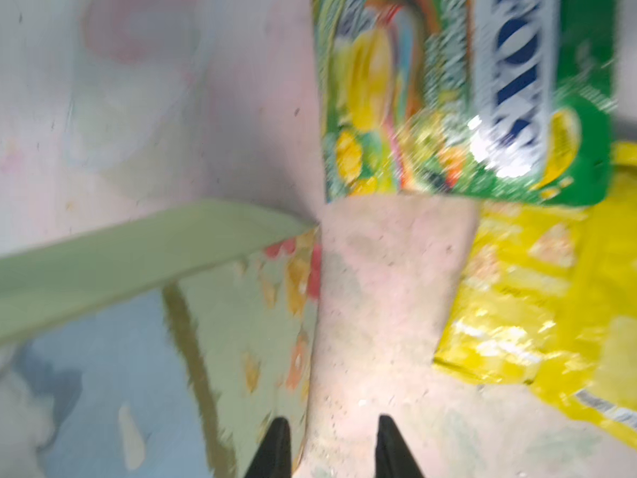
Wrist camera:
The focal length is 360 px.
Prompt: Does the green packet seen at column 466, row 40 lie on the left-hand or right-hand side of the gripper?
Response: Right.

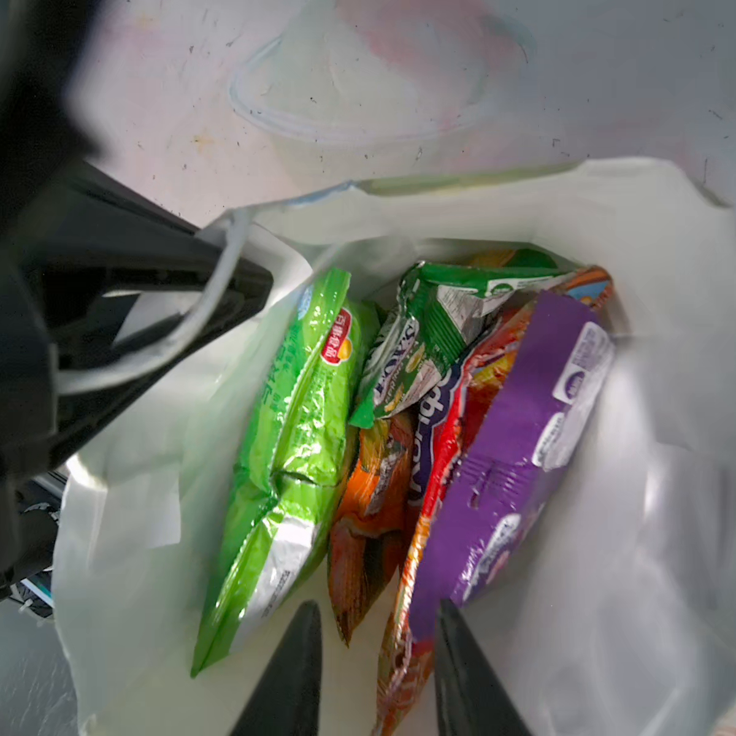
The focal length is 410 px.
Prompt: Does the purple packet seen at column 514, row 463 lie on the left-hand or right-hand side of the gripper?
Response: Right.

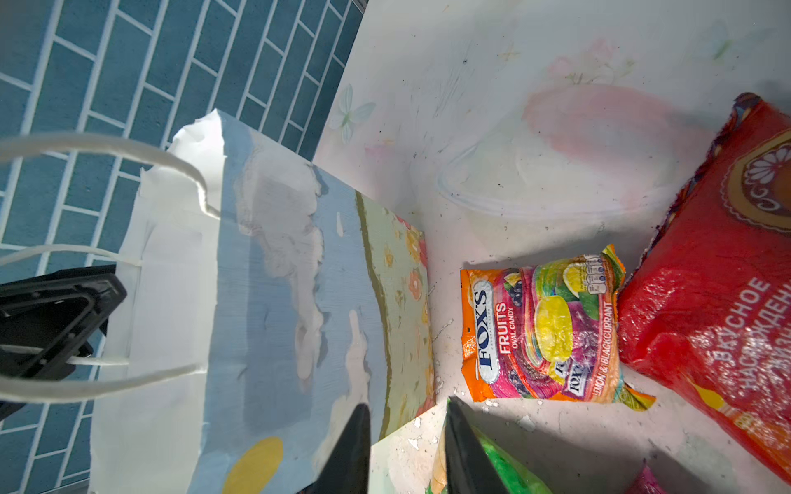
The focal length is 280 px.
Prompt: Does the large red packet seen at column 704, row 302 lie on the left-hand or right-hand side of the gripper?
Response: Right.

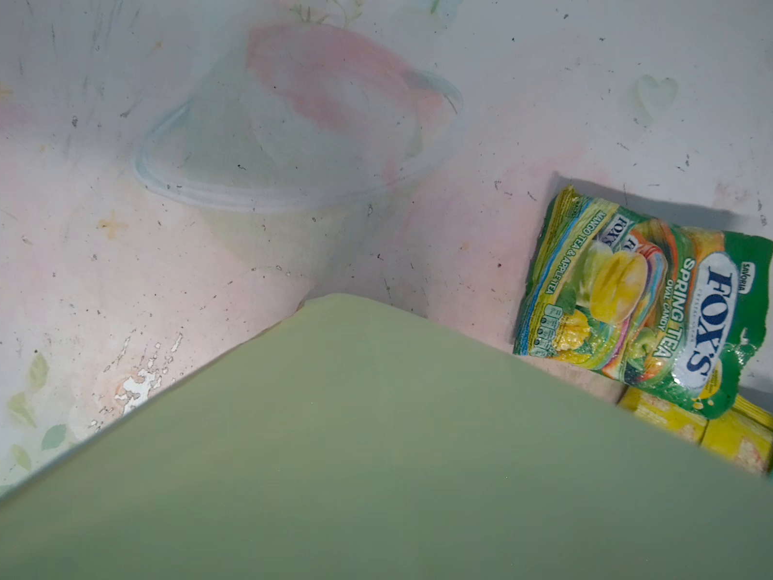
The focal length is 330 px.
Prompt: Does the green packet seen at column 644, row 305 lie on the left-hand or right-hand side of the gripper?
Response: Right.

